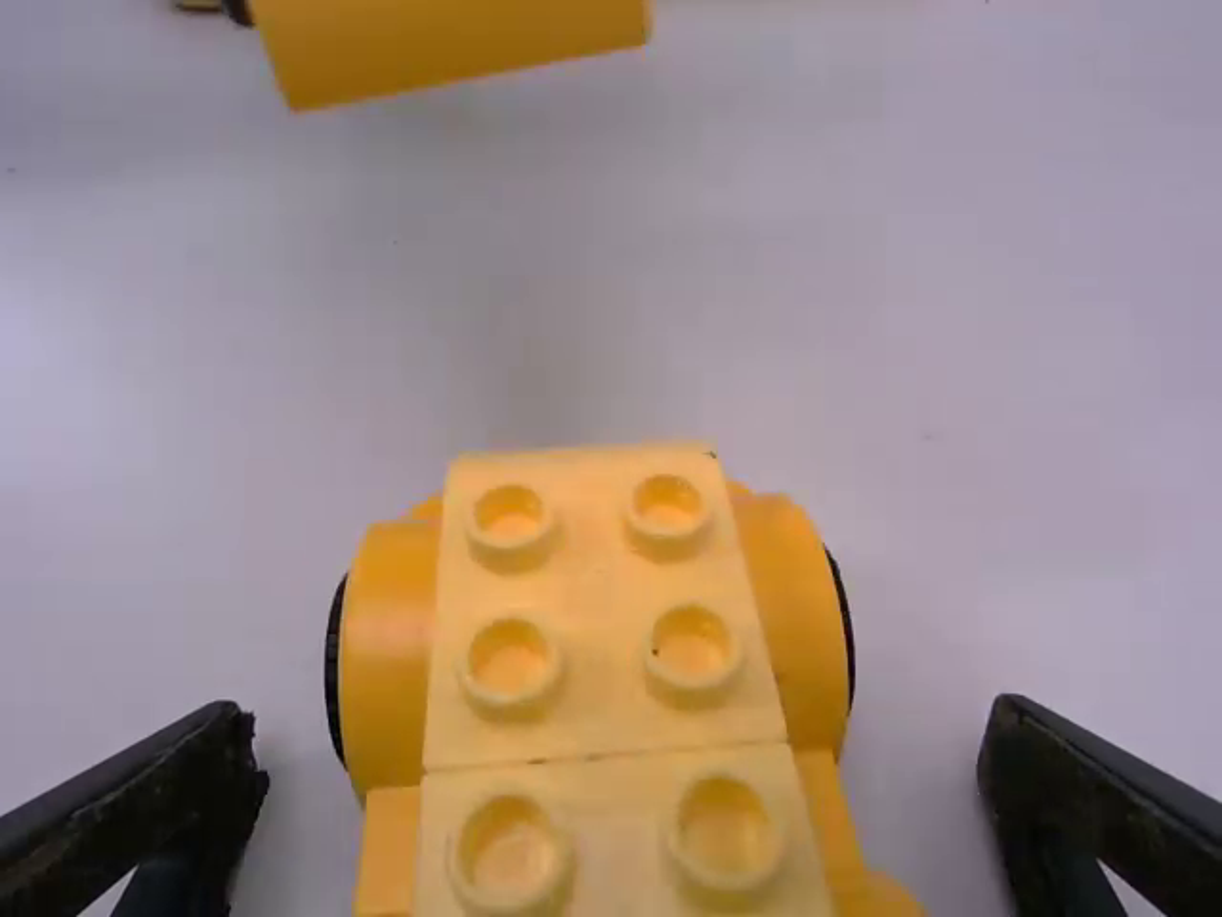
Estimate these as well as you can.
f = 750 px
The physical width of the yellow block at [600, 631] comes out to 0.03 metres.
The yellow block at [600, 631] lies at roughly 0.07 metres from the camera.
